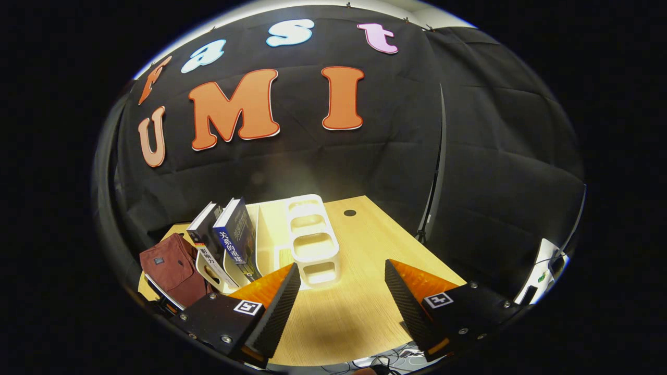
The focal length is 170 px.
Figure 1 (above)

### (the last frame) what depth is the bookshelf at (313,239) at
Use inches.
14.5 inches

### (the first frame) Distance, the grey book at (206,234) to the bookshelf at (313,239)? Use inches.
10.0 inches

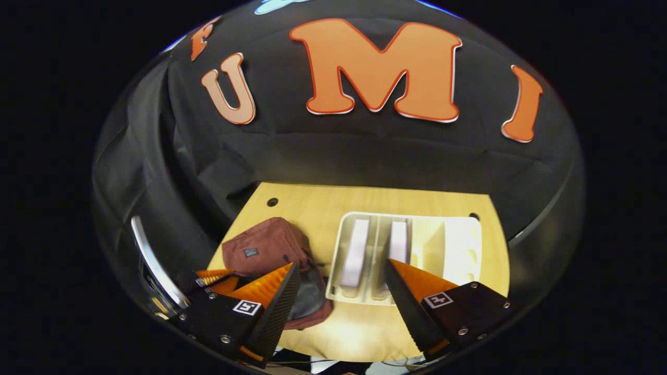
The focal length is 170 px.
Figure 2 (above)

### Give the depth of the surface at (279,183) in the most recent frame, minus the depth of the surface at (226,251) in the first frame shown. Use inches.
19.9 inches

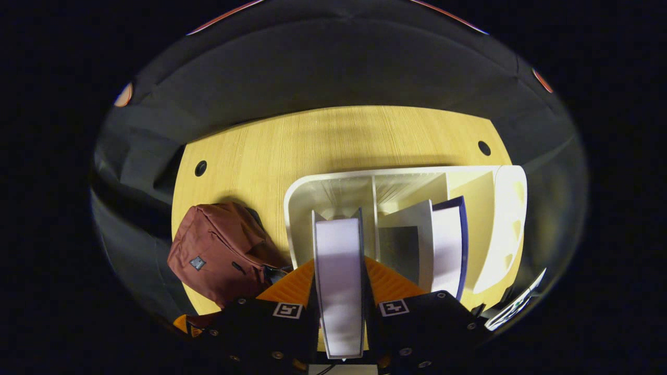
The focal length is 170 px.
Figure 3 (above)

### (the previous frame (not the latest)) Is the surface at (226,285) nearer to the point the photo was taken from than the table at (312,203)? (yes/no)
yes

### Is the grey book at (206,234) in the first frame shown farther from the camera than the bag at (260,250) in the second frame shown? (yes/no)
no

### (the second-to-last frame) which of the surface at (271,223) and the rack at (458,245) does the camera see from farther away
the surface at (271,223)

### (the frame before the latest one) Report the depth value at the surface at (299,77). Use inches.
12.0 inches

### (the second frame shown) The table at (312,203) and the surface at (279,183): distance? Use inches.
10.1 inches

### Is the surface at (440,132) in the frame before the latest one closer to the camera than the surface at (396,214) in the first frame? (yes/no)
yes

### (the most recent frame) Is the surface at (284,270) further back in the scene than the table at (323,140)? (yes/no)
no

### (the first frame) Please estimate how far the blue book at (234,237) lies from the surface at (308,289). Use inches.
9.1 inches

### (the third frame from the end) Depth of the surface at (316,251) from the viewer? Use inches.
13.3 inches

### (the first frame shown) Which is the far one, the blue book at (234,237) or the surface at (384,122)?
the surface at (384,122)

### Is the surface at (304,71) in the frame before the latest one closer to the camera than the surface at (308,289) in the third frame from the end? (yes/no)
yes

